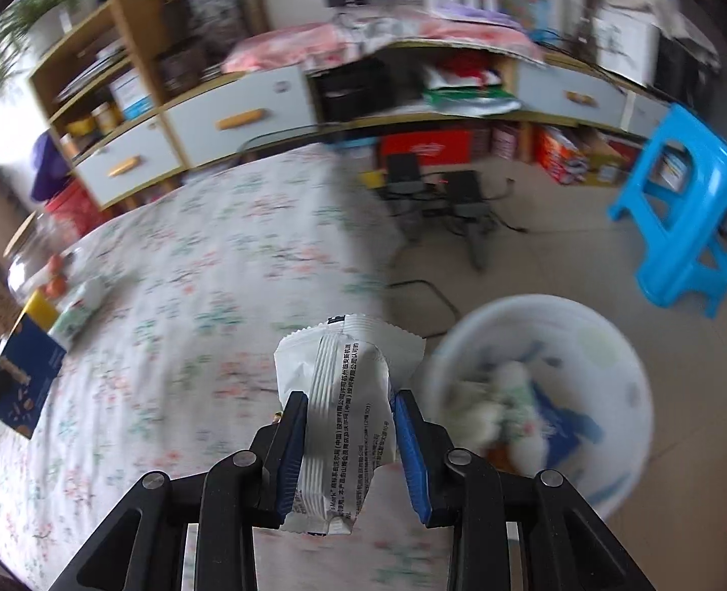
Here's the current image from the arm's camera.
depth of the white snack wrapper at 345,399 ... 11 cm
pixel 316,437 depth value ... 10 cm
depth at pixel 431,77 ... 69 cm
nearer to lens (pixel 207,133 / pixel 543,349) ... pixel 543,349
